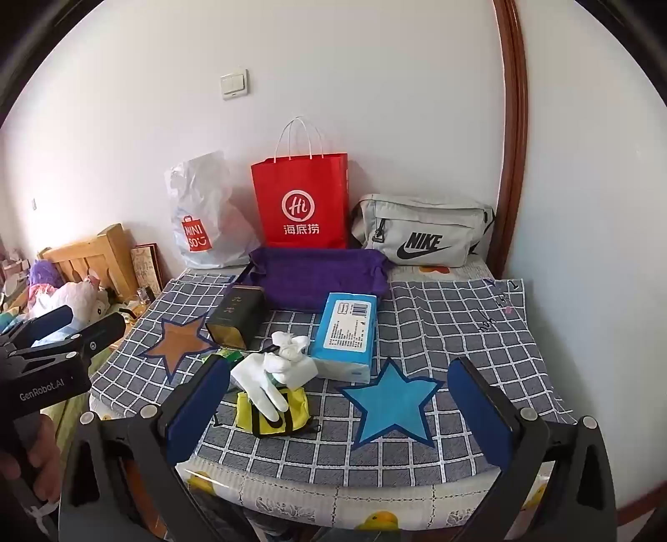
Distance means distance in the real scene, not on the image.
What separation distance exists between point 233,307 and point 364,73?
66.4 centimetres

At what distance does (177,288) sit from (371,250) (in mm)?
541

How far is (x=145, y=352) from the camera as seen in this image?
424mm

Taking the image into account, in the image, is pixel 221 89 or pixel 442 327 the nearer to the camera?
pixel 442 327

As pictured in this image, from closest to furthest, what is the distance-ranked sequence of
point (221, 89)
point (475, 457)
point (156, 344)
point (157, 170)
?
point (475, 457), point (156, 344), point (221, 89), point (157, 170)

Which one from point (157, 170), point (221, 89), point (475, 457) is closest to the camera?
point (475, 457)

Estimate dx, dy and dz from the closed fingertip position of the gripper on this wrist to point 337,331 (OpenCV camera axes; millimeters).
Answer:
(-3, 39, 277)

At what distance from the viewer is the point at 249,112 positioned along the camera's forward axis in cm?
58.6

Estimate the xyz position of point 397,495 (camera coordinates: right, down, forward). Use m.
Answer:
(0.073, 0.265, 0.233)

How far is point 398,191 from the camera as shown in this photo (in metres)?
0.70

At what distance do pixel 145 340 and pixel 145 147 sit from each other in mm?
697

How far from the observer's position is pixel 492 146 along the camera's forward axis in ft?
1.91

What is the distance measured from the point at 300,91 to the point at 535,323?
0.90 metres

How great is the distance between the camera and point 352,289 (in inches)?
22.85

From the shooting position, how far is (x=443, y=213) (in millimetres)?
601

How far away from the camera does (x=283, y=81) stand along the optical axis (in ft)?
1.75

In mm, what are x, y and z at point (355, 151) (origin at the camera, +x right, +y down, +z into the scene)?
(46, -366, 644)

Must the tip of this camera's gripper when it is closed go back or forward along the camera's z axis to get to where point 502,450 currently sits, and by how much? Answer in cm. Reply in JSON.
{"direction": "back", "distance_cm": 7.2}

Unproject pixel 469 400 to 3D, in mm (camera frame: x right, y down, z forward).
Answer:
(52, 47, 85)

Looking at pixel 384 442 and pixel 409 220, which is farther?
pixel 409 220

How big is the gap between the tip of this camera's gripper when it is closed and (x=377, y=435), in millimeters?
251

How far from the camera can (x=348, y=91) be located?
54.8 centimetres

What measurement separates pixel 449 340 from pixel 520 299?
0.29 meters

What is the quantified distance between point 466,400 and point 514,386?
0.37 m

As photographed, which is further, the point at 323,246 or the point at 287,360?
the point at 323,246

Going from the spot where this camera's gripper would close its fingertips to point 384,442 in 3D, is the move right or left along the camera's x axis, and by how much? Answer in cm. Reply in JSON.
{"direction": "right", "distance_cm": 6.1}

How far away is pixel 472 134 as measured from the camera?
57.4 centimetres
